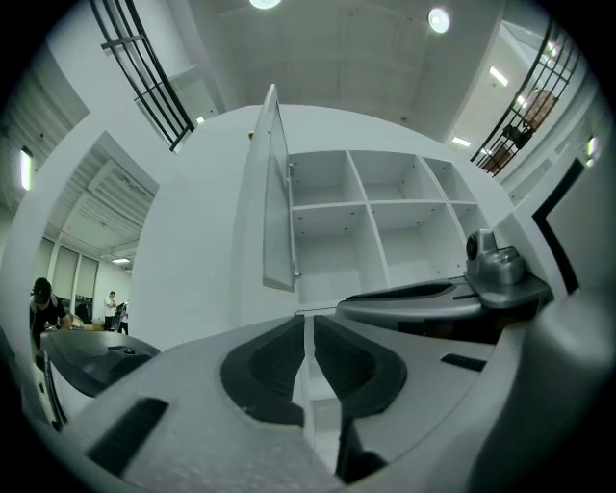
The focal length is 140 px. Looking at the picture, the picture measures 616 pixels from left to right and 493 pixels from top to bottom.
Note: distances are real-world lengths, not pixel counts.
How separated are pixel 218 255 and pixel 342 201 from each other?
28.02 inches

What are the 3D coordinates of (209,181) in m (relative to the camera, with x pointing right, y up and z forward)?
(-0.738, 0.467, 0.903)

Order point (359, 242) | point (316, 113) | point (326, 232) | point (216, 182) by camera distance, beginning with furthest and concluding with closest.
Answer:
1. point (316, 113)
2. point (216, 182)
3. point (326, 232)
4. point (359, 242)

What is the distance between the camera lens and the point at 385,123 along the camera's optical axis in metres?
1.183

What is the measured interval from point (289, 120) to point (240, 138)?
1.682 feet

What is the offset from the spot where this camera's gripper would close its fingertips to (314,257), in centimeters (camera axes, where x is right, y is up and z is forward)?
(1.4, -0.5, 54.7)

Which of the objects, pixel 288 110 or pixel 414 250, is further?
pixel 288 110

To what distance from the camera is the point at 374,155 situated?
0.625 metres

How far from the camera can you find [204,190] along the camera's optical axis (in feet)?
2.857

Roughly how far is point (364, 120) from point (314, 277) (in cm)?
163.0

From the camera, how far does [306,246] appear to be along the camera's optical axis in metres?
0.675

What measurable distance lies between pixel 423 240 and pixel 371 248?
0.429 meters

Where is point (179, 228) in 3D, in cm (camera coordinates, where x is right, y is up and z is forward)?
(-84.4, 10.4, 76.0)

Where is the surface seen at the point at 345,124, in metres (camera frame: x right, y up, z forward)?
(0.338, 1.139, 1.130)

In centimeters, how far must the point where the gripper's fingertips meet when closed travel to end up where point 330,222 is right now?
50.2

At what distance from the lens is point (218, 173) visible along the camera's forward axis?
92.5 centimetres

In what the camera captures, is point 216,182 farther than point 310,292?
Yes

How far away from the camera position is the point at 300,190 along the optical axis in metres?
0.800

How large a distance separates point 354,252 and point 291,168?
0.479 metres

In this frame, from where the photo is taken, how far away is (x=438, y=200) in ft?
1.600

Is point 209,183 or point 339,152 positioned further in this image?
point 209,183

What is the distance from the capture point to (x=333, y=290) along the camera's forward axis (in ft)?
1.987

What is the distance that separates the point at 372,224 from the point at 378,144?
0.997m

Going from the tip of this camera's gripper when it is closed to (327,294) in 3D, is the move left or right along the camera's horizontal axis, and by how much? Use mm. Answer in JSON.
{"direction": "right", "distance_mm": 71}

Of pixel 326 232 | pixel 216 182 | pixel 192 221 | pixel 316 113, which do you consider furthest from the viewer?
pixel 316 113

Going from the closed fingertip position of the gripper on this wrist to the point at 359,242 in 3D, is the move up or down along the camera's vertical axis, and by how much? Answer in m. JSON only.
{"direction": "up", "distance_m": 0.064}

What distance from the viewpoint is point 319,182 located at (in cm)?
77.1
